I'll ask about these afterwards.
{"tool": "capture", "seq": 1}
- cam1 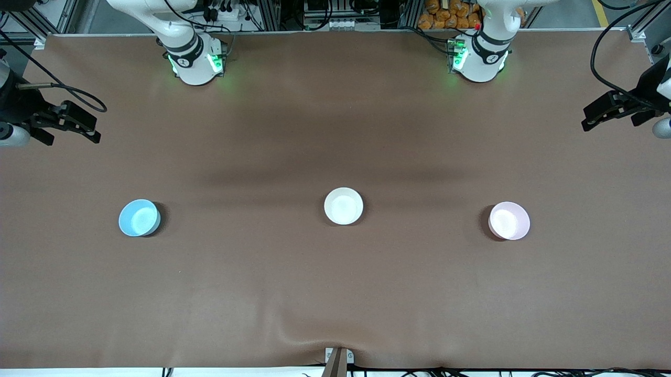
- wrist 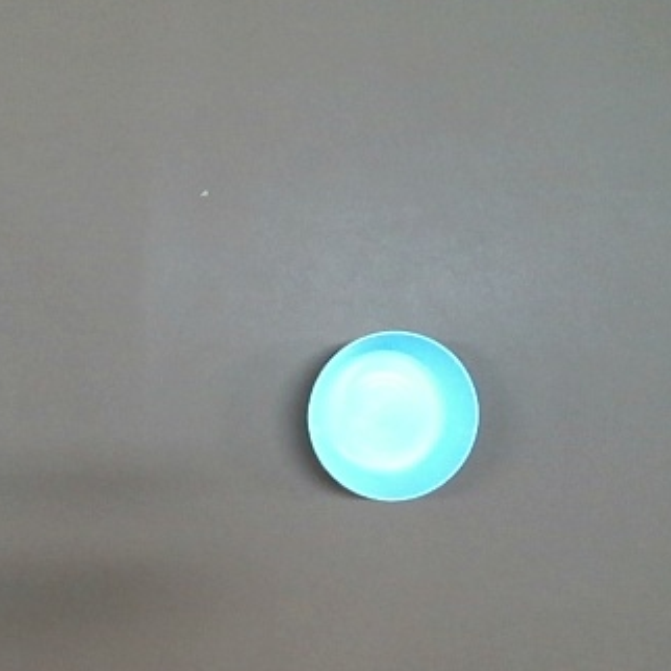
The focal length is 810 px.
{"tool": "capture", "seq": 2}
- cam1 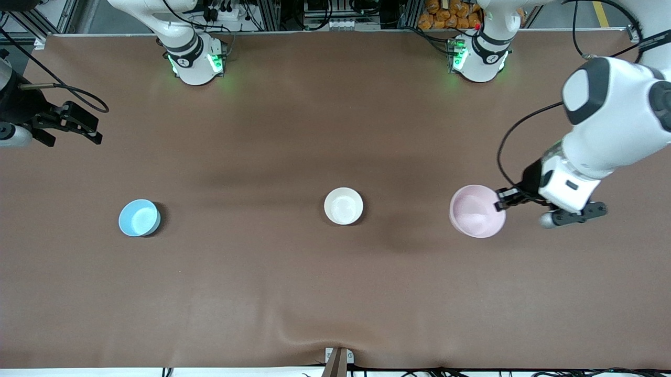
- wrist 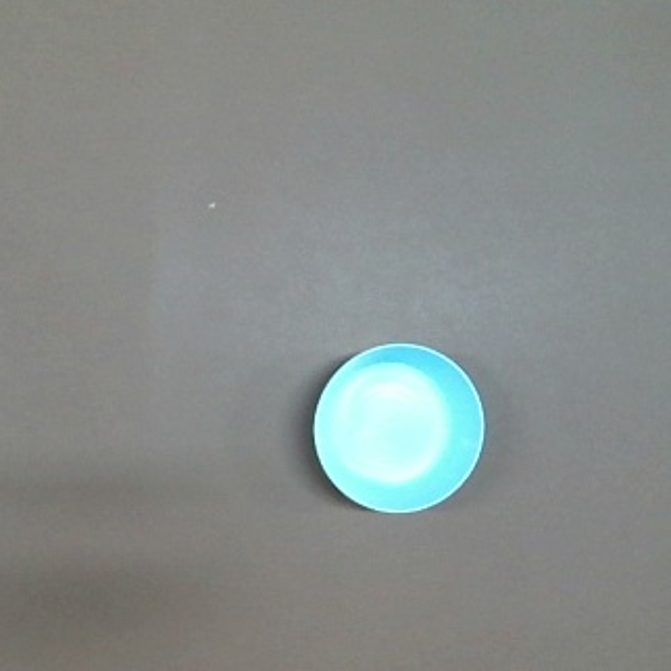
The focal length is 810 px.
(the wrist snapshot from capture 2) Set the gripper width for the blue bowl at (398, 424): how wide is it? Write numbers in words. twelve centimetres
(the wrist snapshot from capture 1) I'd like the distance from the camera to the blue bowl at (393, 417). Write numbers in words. sixty-one centimetres
